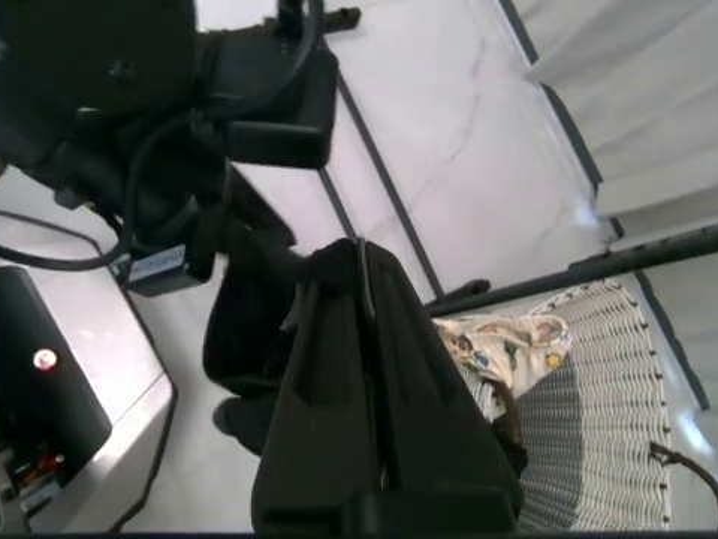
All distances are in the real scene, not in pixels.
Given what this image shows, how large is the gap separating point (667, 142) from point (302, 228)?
3.074ft

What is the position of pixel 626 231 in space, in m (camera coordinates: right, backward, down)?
(0.722, -1.382, -0.104)

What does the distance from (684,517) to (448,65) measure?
1329 millimetres

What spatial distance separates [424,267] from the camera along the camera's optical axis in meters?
1.14

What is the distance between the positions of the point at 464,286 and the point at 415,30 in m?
0.68

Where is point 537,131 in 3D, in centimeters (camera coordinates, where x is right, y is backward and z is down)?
(49.1, -138.8, -38.3)

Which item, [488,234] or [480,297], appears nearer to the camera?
[480,297]

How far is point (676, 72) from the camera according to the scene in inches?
46.90

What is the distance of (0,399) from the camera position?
22.49 inches

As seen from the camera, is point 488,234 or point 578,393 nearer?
point 578,393

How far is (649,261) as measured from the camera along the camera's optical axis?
1.992 feet

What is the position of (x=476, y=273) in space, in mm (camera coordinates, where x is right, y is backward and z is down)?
(282, -1210, 9)

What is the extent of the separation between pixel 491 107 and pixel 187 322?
971mm

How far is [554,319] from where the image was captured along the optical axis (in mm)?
534

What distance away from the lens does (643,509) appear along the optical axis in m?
0.70

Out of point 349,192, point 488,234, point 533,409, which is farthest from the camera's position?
point 488,234

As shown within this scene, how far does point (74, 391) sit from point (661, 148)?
139.1cm

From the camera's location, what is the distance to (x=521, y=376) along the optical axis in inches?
22.25

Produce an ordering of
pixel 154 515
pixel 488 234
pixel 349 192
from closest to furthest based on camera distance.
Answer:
pixel 154 515 → pixel 349 192 → pixel 488 234

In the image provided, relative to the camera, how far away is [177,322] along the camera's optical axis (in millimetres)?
896

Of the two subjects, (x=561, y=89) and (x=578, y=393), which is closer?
(x=578, y=393)

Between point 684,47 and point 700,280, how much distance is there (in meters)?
0.56

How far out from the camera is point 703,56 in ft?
3.74
